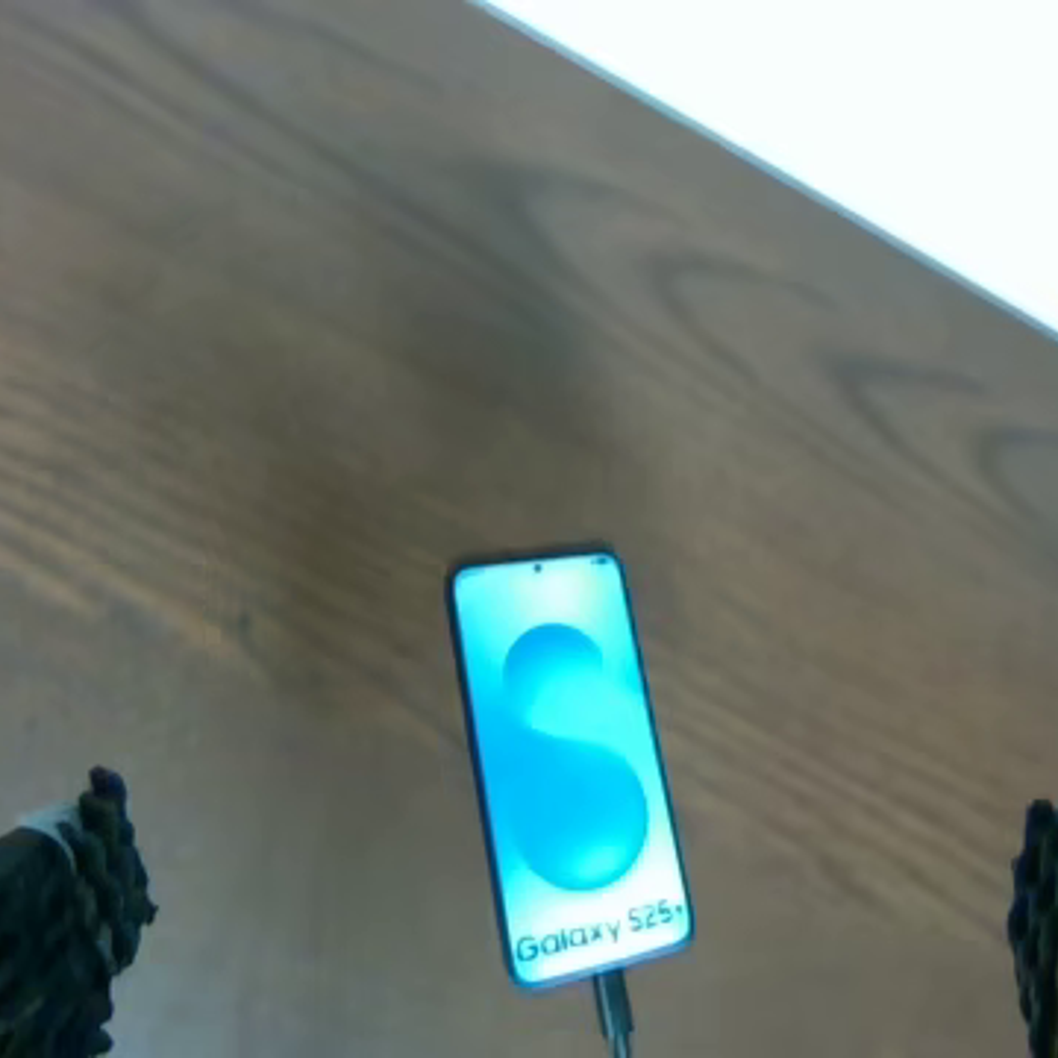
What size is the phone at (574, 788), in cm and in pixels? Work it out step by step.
True size ≈ 15.7 cm
Endpoints: (537, 555), (603, 967)
Size in the image = √((603 - 537)² + (967 - 555)²) = 417 px
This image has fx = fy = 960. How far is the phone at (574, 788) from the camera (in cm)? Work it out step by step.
Distance = focal length × true size / size in the image = 960 × 15.7 / 417 = 36.1 cm
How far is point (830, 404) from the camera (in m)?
0.482
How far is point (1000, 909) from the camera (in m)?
0.429
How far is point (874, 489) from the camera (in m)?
0.476
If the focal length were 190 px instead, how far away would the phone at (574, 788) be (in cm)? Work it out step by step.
Distance = focal length × true size / size in the image = 190 × 15.7 / 417 = 7.2 cm
